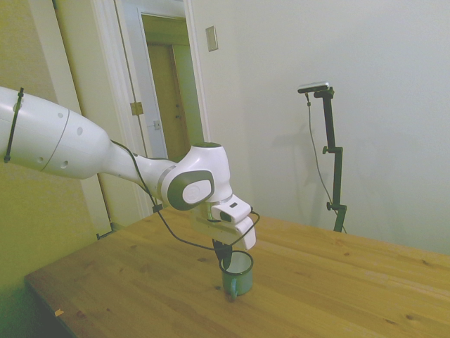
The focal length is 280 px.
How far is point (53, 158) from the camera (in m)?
0.410
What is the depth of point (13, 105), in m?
0.378
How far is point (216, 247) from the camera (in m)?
0.734
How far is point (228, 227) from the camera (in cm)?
66.9
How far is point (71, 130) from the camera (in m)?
0.416
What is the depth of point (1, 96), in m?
0.375
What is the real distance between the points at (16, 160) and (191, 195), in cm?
29.8
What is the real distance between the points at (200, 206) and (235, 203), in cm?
8.6
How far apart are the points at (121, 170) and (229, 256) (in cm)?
35.7
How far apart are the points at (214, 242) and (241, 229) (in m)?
0.136
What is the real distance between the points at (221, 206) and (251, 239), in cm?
10.5
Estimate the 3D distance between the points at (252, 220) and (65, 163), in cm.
40.7
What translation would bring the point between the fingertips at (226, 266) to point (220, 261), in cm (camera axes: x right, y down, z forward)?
-1.5, -1.7, -1.0
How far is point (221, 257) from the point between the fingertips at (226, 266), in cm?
3.8
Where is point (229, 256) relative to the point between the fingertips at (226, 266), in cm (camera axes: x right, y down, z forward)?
0.9, -3.3, -1.9
